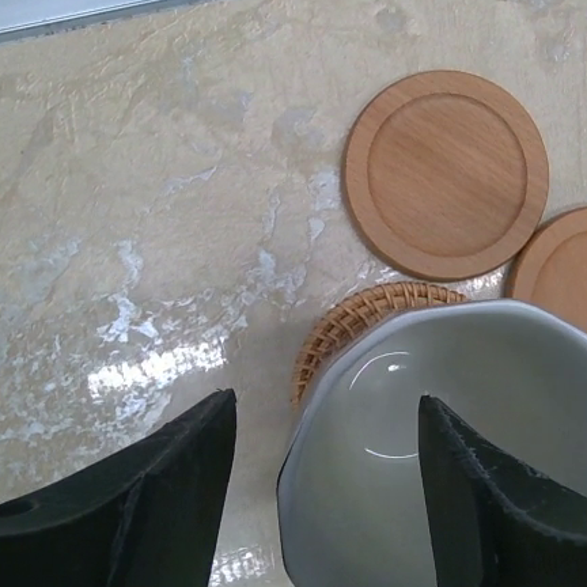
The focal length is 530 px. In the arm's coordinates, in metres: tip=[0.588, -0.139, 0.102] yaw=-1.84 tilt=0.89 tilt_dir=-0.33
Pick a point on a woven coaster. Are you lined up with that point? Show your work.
Woven coaster: pixel (366, 307)
Where the gripper would land if lowered straight down: (325, 405)
Gap right in the image ≈ 0.019 m
Gap up in the image ≈ 0.032 m
Image right, in the arm's axes = (cos(yaw), sin(yaw)) = (cos(-1.84), sin(-1.84)) = (-0.266, -0.964)
Image up, in the arm's axes = (-sin(yaw), cos(yaw)) = (0.964, -0.266)
Move = gap right * image right + gap up * image up = 0.019 * (-0.266, -0.964) + 0.032 * (0.964, -0.266) = (0.026, -0.027) m
New position = tip + move = (0.588, -0.139) + (0.026, -0.027) = (0.614, -0.166) m
Length of the move = sqrt(0.026^2 + (-0.027)^2) = 0.037 m
Lined up (within 0.02 m)? 0.037 >= 0.02, so no
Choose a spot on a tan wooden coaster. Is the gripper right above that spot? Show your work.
Tan wooden coaster: pixel (445, 163)
Where the gripper would land if lowered straight down: (325, 405)
Gap right in the image ≈ 0.053 m
Gap up in the image ≈ 0.094 m
Image right, in the arm's axes = (cos(yaw), sin(yaw)) = (cos(-1.84), sin(-1.84)) = (-0.266, -0.964)
Image up, in the arm's axes = (-sin(yaw), cos(yaw)) = (0.964, -0.266)
Move = gap right * image right + gap up * image up = 0.053 * (-0.266, -0.964) + 0.094 * (0.964, -0.266) = (0.077, -0.076) m
New position = tip + move = (0.588, -0.139) + (0.077, -0.076) = (0.665, -0.215) m
Length of the move = sqrt(0.077^2 + (-0.076)^2) = 0.108 m
Lined up (within 0.02 m)? 0.108 >= 0.02, so no
